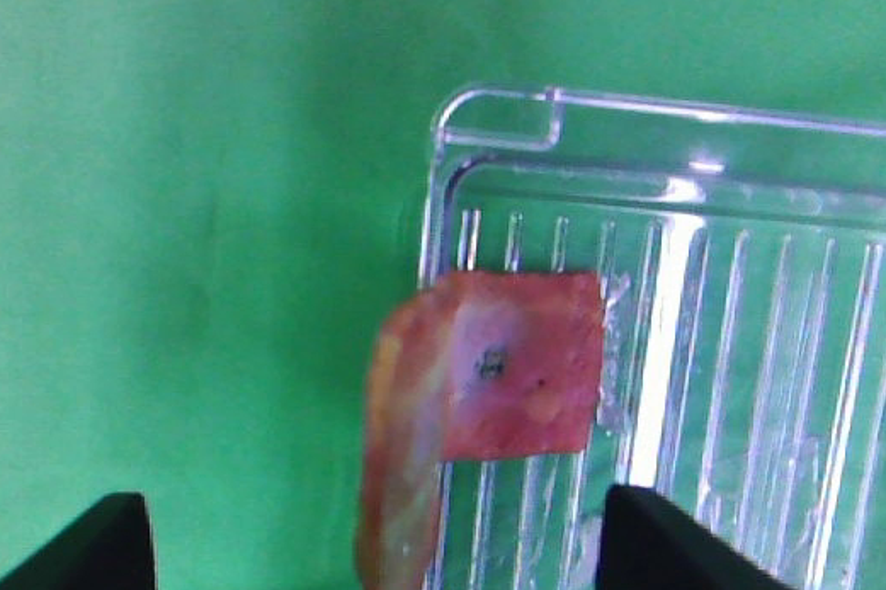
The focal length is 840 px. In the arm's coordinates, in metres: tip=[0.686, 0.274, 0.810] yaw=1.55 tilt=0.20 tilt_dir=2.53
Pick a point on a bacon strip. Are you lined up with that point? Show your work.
Bacon strip: at (487, 374)
Where the gripper would land: (372, 548)
Error right in the picture ≈ 0.036 m
Error up in the picture ≈ 0.007 m
Picture right, in the arm's axes = (cos(yaw), sin(yaw)) = (cos(1.55), sin(1.55)) = (0.021, 1.000)
Picture up, in the arm's axes = (-sin(yaw), cos(yaw)) = (-1.000, 0.021)
Move = error right * picture right + error up * picture up = 0.036 * (0.021, 1.000) + 0.007 * (-1.000, 0.021) = (-0.006, 0.036) m
Target = tip + move = (0.686, 0.274) + (-0.006, 0.036) = (0.680, 0.310) m
Length of the move = sqrt((-0.006)^2 + 0.036^2) = 0.036 m
Lined up (within 0.02 m)? 0.036 >= 0.02, so no
